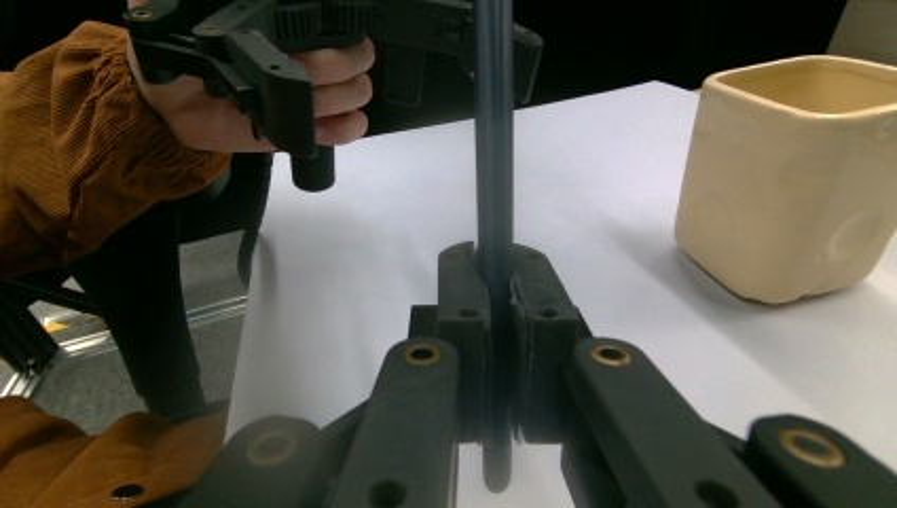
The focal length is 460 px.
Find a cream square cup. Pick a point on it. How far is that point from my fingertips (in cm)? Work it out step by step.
Where the fingertips would meet: at (483, 288), depth ≈ 11.2 cm
Cream square cup: at (785, 214), depth ≈ 21.7 cm
Ahead = object depth − fingertip depth = 21.7 − 11.2 = 10.5 cm
Right of the fingertips ≈ 15.3 cm
Down from the fingertips ≈ -2.7 cm
Total distance = √(ahead² + right² + down²) = √(10.5² + 15.3² + (-2.7)²) = 18.8 cm
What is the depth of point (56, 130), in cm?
25.0
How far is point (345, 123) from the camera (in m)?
0.219
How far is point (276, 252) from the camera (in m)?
0.355
